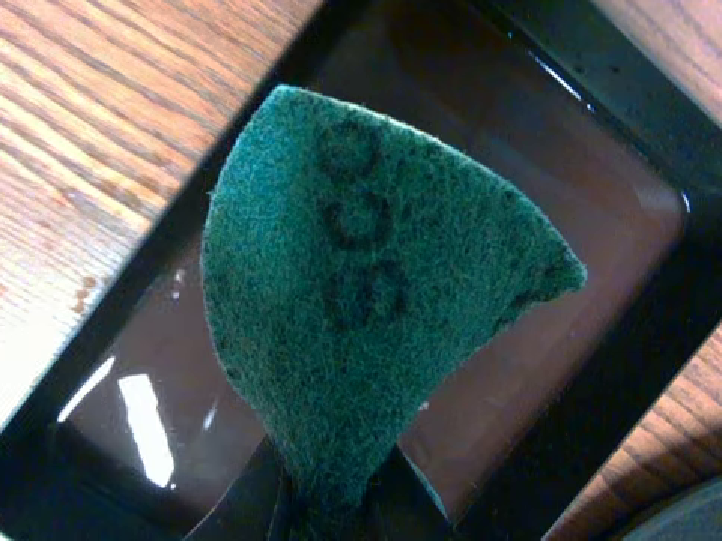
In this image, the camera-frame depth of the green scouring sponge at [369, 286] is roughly 0.065 m.
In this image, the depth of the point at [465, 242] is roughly 0.068 m.
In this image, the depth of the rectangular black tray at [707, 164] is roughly 0.202 m.
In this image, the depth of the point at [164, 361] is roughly 0.199 m.
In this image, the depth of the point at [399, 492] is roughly 0.067 m.
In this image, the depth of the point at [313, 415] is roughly 0.067 m.
